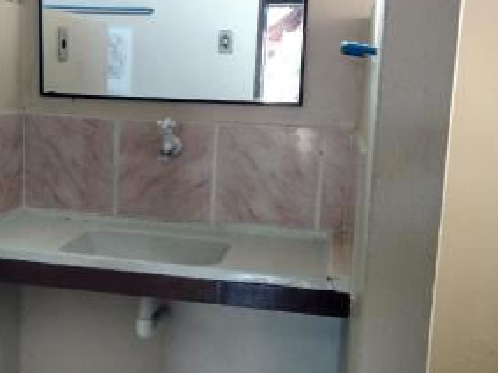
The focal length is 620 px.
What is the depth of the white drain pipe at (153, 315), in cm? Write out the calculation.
Edges: (145, 297), (145, 339)
Physical size ≈ 10.9 cm
Size in pixels = 339 - 297 = 42 px
Distance = focal length · physical size / size in pixels = 620 · 10.9 / 42 = 160.9 cm
